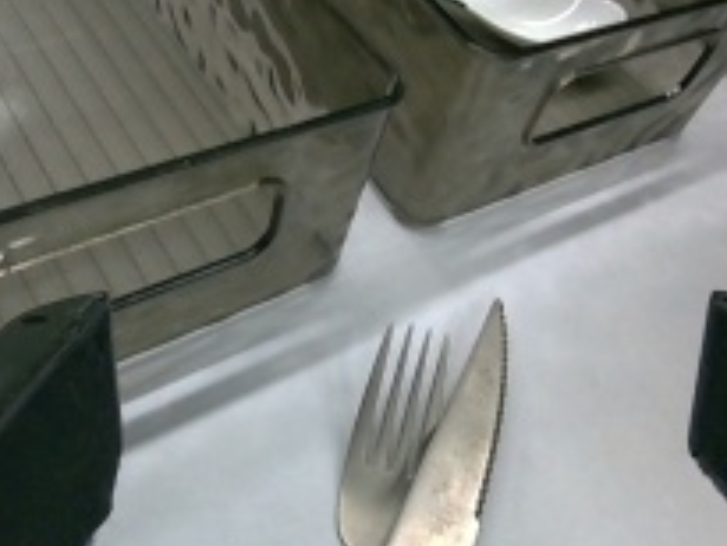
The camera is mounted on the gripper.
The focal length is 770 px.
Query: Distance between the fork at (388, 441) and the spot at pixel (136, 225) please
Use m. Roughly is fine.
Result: Roughly 0.09 m.
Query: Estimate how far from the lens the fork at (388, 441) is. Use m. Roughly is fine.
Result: Roughly 0.22 m.
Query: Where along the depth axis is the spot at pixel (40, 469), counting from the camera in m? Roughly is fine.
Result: Roughly 0.07 m.
